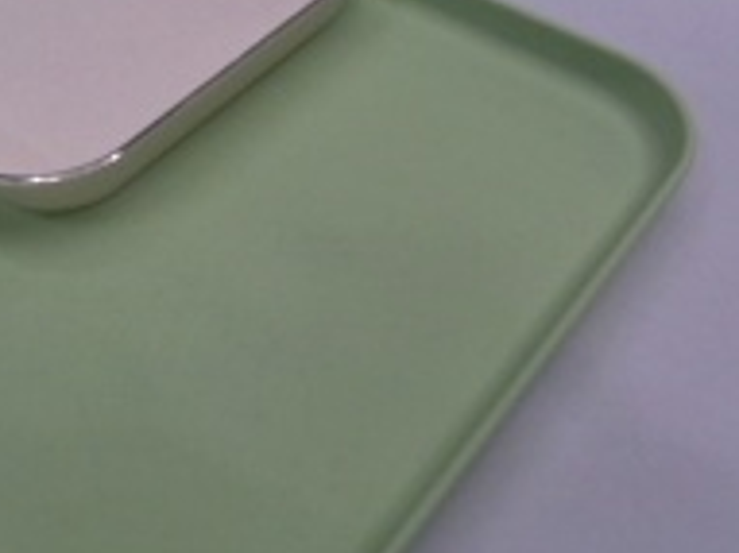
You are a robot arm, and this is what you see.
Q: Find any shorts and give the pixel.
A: No shorts in view
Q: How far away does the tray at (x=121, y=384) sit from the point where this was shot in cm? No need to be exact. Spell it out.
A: Nineteen centimetres
